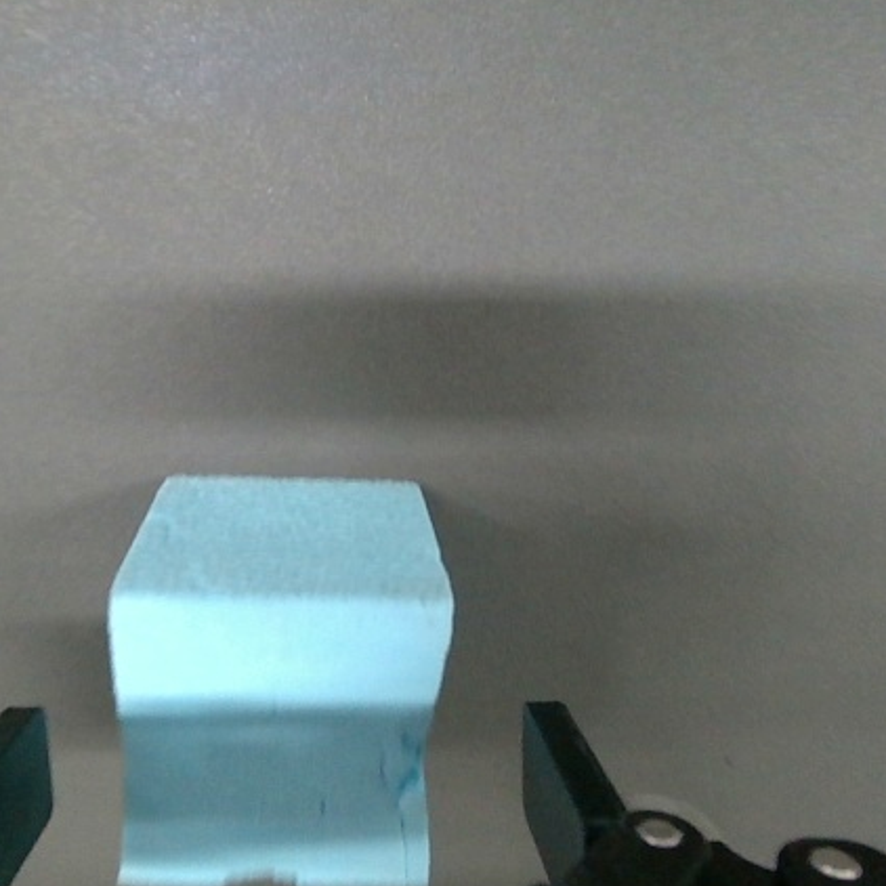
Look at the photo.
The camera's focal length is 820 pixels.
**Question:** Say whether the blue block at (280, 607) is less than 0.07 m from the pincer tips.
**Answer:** yes

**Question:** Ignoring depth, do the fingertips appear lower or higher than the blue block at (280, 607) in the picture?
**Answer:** lower

